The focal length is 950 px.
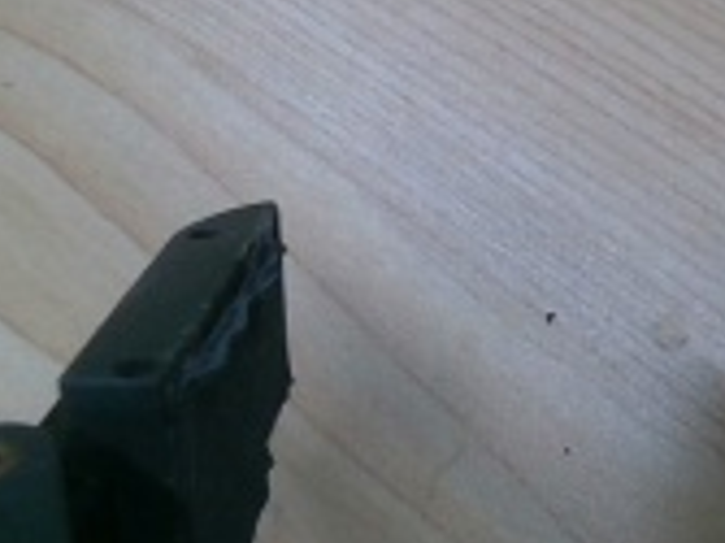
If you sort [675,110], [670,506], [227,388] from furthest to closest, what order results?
[675,110], [670,506], [227,388]

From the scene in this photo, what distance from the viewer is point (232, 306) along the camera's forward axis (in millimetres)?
80

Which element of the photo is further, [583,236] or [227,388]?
[583,236]

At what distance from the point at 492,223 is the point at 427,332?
0.70 inches

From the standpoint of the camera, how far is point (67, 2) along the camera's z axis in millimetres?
149

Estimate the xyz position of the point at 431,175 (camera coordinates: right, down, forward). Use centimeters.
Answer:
(1.0, -1.3, 13.0)

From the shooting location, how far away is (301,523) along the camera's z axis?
11.2 cm

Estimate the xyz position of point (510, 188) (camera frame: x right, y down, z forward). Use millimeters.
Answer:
(21, -11, 128)

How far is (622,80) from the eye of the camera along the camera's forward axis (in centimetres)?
13.5

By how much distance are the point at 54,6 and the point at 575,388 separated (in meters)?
0.10

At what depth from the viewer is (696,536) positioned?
0.11 meters

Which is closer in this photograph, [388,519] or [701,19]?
[388,519]

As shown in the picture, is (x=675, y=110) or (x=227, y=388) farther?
(x=675, y=110)

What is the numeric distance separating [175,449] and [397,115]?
0.257ft

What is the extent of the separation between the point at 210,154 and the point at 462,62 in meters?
0.04

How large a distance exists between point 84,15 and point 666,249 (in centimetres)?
9.4

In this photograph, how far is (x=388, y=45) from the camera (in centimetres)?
14.1

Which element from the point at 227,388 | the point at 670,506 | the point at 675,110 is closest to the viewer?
the point at 227,388

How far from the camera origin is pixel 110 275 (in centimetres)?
12.8

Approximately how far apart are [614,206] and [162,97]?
0.07m

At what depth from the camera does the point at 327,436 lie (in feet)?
0.38

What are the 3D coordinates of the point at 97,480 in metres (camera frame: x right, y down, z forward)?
(-0.018, 0.014, 0.068)

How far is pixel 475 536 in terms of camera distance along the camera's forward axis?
0.11 metres
